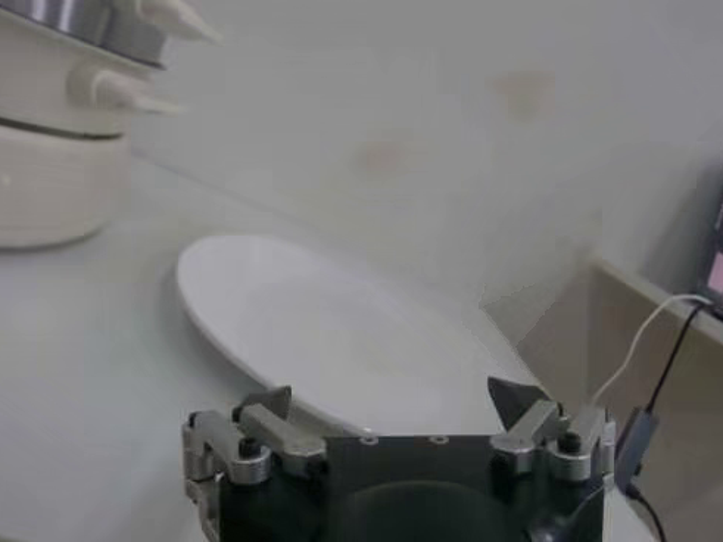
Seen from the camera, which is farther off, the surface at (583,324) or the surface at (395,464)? The surface at (583,324) is farther.
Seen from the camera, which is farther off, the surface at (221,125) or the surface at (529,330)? The surface at (529,330) is farther.
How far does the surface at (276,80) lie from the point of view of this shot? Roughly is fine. The camera is 700 mm from the surface at (276,80).
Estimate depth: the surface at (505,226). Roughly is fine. Looks like 778 mm.
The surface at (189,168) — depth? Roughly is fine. Around 721 mm.
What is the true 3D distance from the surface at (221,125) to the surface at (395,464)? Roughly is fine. Just about 655 mm.
